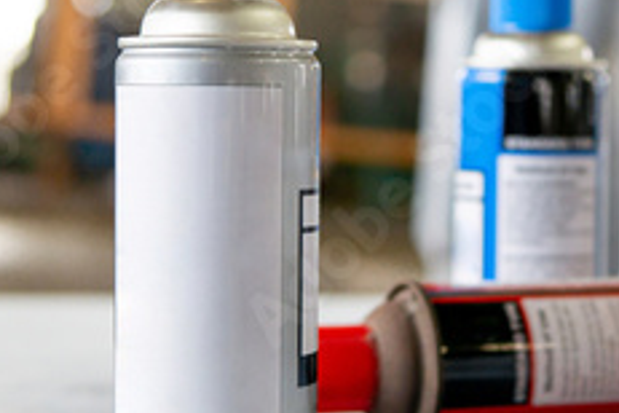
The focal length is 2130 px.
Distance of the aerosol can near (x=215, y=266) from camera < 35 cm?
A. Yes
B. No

B

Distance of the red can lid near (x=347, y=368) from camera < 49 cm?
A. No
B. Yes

A

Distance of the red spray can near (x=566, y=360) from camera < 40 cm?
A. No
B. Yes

A

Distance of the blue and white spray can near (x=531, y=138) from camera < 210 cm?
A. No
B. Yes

B

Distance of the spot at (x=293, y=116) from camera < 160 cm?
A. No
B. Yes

B

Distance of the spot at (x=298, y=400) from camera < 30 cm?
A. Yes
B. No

B

